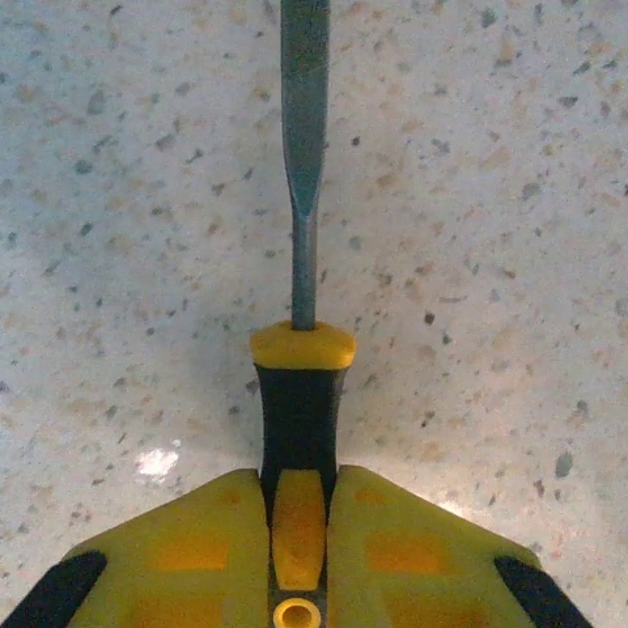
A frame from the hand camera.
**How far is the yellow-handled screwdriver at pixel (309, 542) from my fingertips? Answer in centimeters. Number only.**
1.6

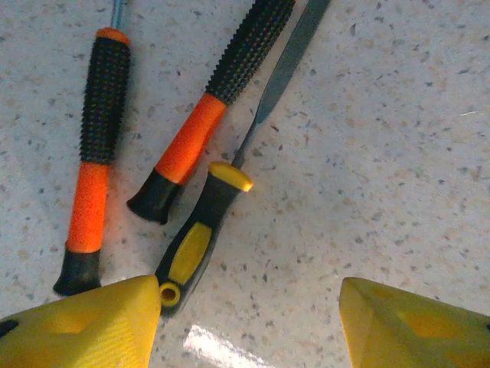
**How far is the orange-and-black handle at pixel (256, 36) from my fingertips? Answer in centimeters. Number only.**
8.4

